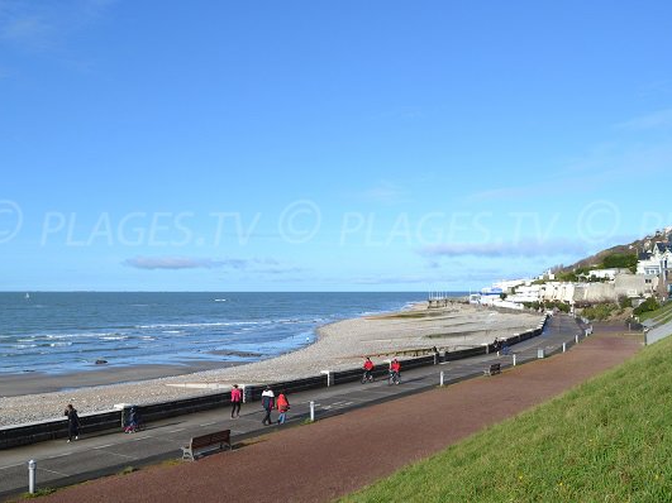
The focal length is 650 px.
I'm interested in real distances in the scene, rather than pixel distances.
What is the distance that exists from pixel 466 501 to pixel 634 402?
432cm

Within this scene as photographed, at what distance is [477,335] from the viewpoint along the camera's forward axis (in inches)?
2978

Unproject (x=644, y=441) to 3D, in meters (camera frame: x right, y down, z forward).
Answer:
(4.24, 2.62, 8.96)

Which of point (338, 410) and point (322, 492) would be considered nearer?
point (322, 492)

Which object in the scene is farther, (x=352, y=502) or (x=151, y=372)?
(x=151, y=372)

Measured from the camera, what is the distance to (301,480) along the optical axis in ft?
47.8

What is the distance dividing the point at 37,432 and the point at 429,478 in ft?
40.8

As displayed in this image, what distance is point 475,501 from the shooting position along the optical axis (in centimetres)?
899

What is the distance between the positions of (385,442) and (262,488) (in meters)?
4.99

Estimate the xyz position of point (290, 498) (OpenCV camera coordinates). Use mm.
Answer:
(-930, 5054, 13318)

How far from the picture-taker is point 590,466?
875 cm

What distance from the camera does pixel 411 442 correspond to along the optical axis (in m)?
18.0

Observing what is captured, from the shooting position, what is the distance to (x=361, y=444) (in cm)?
1809

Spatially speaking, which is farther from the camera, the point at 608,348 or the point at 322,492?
the point at 608,348

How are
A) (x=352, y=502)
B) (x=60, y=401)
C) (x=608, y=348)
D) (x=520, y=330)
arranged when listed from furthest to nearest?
(x=520, y=330) → (x=608, y=348) → (x=60, y=401) → (x=352, y=502)

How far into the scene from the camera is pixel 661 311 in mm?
68907

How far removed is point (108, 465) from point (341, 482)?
5.97 meters

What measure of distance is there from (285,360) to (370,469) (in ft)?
135

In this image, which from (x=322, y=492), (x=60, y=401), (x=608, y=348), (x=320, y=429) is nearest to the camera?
(x=322, y=492)

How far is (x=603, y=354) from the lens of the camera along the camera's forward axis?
1606 inches

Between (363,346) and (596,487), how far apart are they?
197 feet

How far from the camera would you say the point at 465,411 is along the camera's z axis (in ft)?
74.2

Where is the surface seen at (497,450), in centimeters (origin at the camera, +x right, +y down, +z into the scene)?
(290, 358, 1170)
